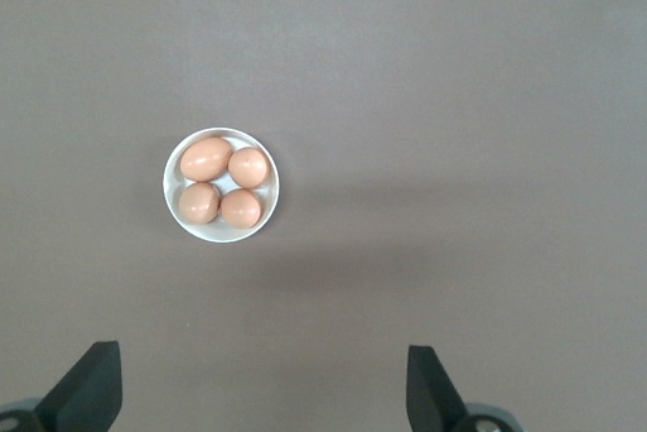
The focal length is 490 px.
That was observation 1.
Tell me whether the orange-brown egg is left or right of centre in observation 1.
Left.
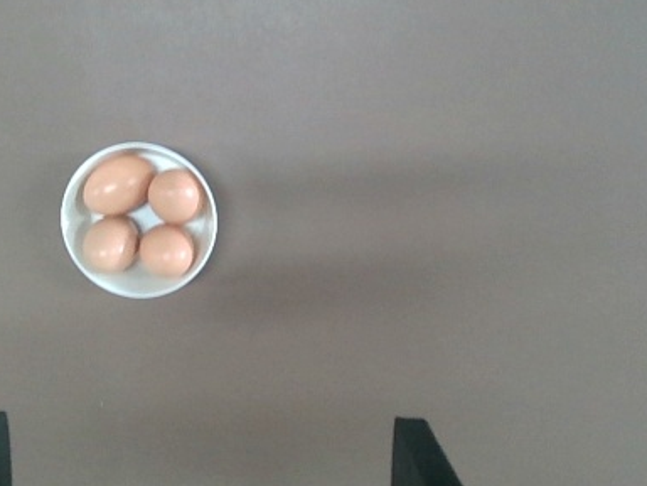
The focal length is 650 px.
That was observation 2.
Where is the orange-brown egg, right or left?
Left.
